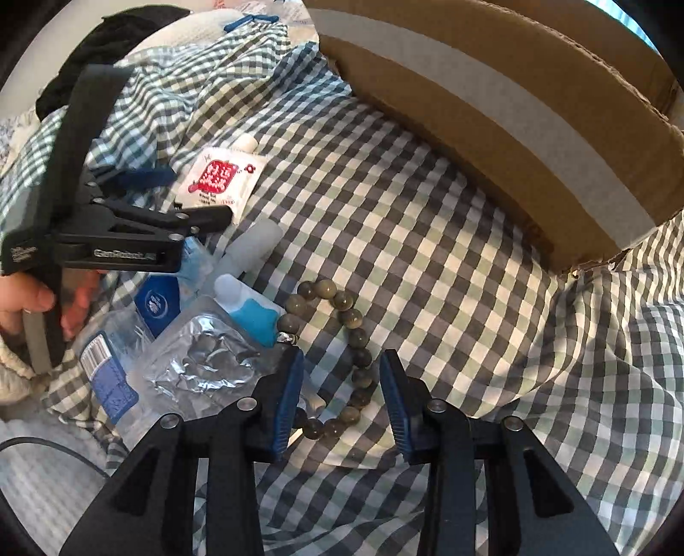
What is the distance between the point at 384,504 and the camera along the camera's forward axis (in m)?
0.096

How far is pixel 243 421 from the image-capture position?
5.9 cm

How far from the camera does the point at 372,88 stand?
6.59 inches

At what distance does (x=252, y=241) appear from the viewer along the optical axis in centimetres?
14.0

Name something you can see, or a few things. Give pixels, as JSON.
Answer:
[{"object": "clear blister pack", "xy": [200, 364]}, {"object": "bead bracelet", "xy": [342, 354]}]

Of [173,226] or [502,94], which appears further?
[173,226]

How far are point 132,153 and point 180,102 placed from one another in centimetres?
8.4

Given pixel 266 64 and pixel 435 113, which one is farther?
pixel 266 64

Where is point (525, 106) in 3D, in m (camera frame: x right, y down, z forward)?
(0.084, -0.081, 0.075)

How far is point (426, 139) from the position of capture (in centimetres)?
17.1

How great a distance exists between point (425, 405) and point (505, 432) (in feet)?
0.089

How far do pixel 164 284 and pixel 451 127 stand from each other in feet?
0.680

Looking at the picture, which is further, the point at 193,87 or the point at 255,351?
the point at 193,87

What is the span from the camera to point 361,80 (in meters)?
0.166

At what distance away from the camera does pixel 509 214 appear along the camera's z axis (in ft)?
0.492

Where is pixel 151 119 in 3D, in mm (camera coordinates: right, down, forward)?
(-186, -164, 171)

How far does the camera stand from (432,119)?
145 millimetres

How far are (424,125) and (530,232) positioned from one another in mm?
106
